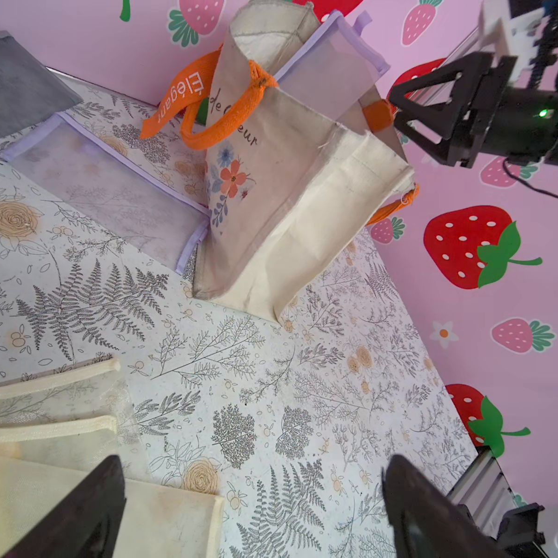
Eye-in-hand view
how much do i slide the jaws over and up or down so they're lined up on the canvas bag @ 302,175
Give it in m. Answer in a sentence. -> In its own frame, the gripper should go toward the canvas bag @ 302,175 by 0.041 m right and 0.044 m up.
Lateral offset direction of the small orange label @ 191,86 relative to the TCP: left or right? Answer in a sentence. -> To line up with the small orange label @ 191,86, the gripper must shift left.
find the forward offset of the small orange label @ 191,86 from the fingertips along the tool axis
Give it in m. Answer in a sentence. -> Along the tool axis, the small orange label @ 191,86 sits beyond the tool tip by 0.388 m.
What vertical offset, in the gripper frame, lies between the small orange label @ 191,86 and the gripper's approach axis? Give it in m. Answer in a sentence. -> In the end effector frame, the vertical misalignment between the approach axis and the small orange label @ 191,86 is 0.123 m up.
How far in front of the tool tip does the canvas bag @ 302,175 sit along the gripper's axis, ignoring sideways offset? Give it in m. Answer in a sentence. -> In the pointing direction, the distance still to close between the jaws and the canvas bag @ 302,175 is 0.250 m.
